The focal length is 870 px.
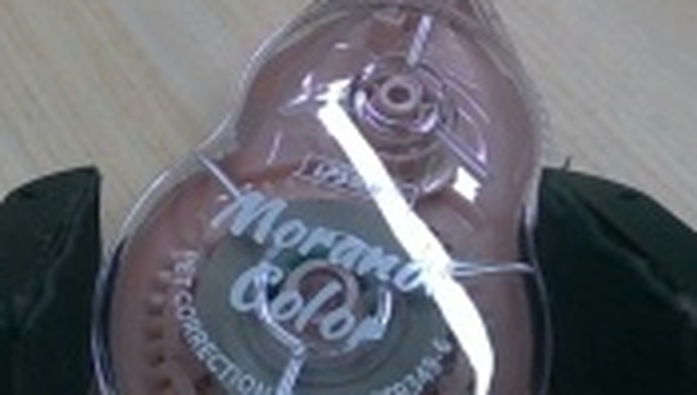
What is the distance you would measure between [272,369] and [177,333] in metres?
0.010

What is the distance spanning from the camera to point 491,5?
131mm

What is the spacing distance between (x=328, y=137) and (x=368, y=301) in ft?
0.065

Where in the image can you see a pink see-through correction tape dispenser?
[324,313]

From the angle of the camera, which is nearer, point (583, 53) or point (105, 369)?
point (105, 369)

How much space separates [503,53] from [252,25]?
0.146 feet

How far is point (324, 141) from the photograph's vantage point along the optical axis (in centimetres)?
9.4

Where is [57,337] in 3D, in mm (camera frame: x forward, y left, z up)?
(74, 26, -12)

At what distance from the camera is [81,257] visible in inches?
3.25

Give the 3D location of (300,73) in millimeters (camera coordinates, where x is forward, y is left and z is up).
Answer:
(99, 6, 14)

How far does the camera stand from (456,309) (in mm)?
87

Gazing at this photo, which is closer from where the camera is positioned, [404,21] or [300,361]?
[300,361]

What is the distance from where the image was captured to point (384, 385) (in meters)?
0.083

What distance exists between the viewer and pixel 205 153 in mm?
93

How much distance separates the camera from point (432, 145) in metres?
0.097

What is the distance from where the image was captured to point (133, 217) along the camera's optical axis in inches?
3.54

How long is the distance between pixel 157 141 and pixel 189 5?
0.025 meters

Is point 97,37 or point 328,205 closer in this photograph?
point 328,205
